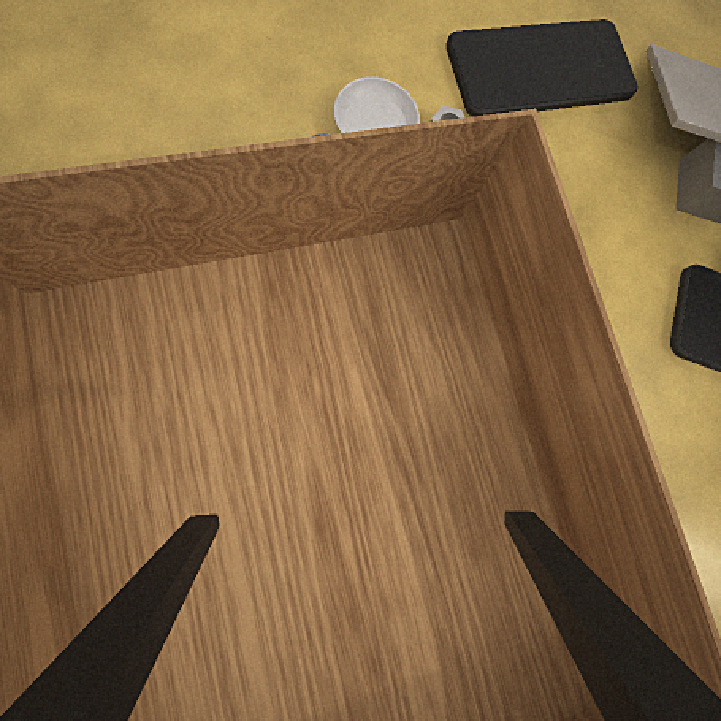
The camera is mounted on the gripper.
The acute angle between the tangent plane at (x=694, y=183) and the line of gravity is 0 degrees.
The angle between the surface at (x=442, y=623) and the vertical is 90 degrees.
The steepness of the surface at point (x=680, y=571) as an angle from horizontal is 90 degrees.
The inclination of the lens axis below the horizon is 75 degrees.
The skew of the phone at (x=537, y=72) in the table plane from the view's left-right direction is 14 degrees.
